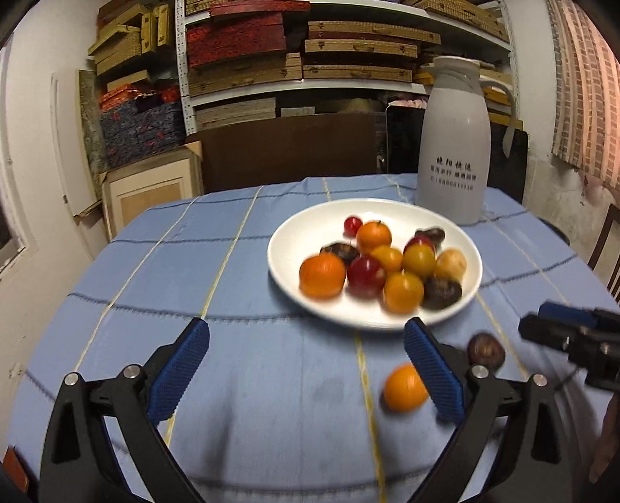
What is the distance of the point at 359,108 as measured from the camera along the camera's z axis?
104.7 cm

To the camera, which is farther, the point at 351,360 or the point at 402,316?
the point at 402,316

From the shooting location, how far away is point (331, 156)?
3.576ft

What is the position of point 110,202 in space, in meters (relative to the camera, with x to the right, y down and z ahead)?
(-1.084, -0.269, 0.997)

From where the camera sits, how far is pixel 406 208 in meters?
0.36

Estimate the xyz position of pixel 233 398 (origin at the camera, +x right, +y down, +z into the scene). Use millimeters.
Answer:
(-61, 119, 166)

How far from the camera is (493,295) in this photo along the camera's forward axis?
23.4 centimetres

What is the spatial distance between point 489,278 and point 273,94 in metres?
1.15

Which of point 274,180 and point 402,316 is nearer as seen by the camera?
point 402,316

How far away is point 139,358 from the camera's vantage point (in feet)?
0.62

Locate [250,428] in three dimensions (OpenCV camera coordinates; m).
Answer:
(-0.044, 0.132, 0.145)

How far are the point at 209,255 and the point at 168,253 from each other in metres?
0.09

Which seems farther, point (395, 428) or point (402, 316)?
point (402, 316)

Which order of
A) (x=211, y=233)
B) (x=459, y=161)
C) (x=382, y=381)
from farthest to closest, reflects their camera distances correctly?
(x=211, y=233)
(x=459, y=161)
(x=382, y=381)

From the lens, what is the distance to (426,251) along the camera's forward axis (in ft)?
0.76

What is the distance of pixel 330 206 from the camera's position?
0.38 meters

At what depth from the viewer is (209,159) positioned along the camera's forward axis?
103.4 centimetres

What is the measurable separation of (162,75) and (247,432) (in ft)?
6.33

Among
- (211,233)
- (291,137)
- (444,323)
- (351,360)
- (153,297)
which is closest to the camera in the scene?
(351,360)

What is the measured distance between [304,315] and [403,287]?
0.330 ft

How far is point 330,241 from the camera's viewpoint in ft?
1.12

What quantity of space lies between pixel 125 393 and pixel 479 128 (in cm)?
48.2

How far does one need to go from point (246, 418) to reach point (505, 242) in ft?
1.45
